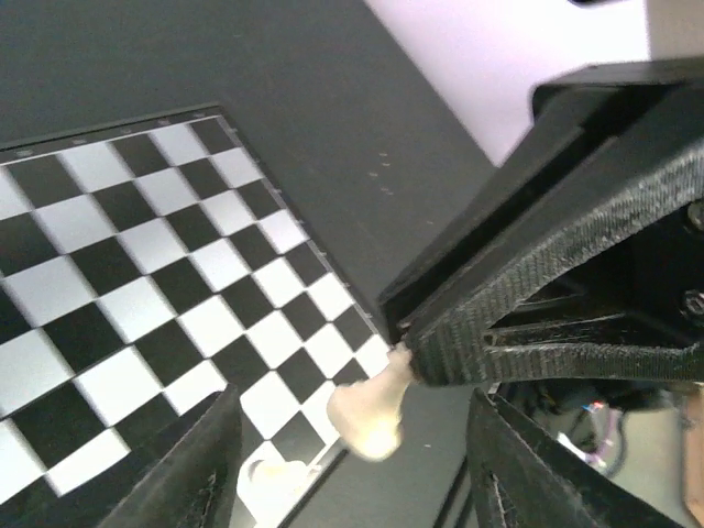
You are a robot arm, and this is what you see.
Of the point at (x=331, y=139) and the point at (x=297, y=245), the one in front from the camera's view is the point at (x=297, y=245).
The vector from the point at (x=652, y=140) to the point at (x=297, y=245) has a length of 28.5 cm.
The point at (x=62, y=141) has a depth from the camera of 27.2 cm.
